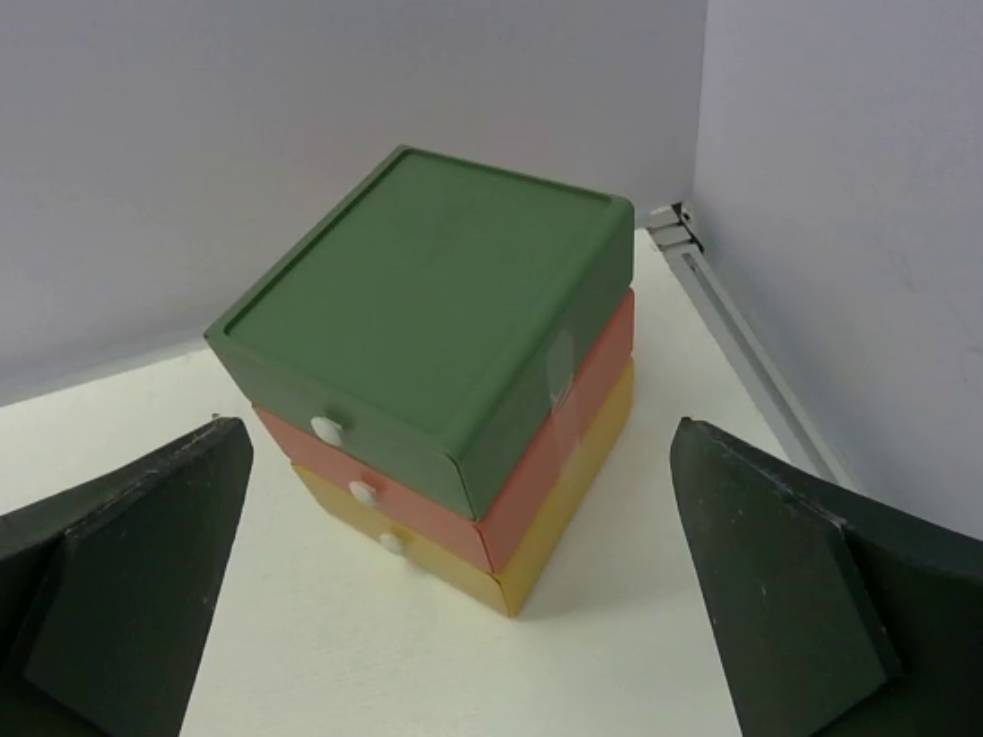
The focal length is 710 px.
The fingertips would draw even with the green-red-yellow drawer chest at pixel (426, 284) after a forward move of 21.0 centimeters.
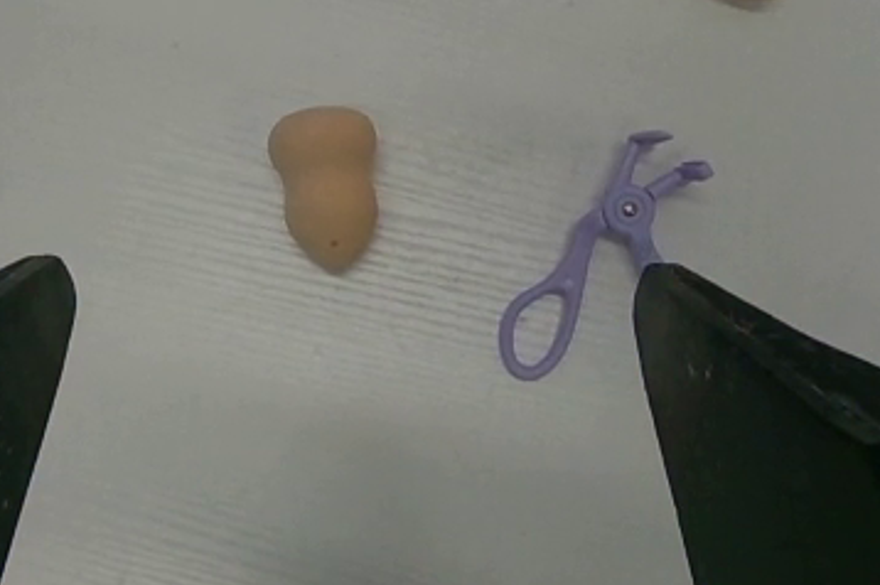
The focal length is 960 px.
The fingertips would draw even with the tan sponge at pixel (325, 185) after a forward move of 12.2 centimeters.
